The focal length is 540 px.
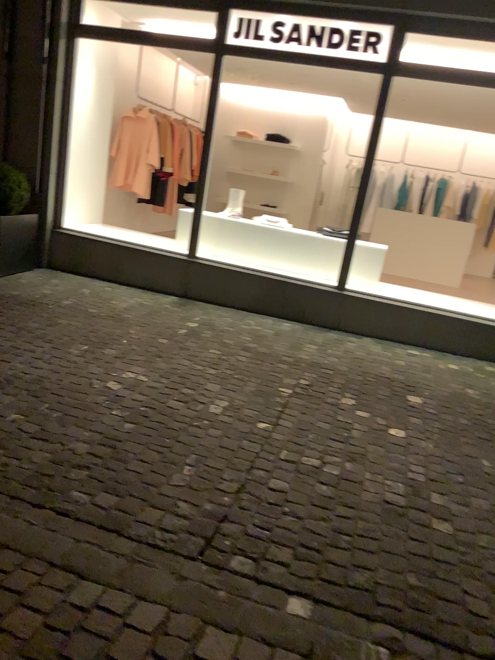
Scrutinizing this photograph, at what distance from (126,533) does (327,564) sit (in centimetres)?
76

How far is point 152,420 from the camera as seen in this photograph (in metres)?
2.91

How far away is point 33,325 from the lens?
4.05 metres

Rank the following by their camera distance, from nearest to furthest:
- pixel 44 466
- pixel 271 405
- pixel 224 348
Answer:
pixel 44 466
pixel 271 405
pixel 224 348

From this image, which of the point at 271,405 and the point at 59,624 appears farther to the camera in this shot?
the point at 271,405

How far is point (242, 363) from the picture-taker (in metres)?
3.93

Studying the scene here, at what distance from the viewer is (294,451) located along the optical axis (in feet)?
9.30

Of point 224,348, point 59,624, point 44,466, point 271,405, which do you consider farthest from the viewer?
point 224,348

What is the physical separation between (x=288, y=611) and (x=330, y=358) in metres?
2.69

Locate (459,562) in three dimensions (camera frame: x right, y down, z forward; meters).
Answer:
(0.84, 0.95, 2.16)

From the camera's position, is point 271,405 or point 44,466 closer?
point 44,466

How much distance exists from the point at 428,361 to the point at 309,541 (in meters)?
2.87

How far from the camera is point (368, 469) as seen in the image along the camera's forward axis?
109 inches

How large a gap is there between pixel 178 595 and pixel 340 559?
2.14 feet

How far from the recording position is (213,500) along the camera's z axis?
232cm

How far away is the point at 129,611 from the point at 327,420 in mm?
1807

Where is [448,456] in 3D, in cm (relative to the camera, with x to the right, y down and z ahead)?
(112, 74, 300)

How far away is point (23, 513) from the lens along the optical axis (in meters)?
2.06

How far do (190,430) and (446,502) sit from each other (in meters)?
1.30

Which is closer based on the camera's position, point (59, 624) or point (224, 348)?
point (59, 624)

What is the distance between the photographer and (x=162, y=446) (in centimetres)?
267

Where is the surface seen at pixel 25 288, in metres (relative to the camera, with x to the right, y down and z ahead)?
(-2.01, -0.31, 4.95)

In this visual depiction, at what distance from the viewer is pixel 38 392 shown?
3021mm
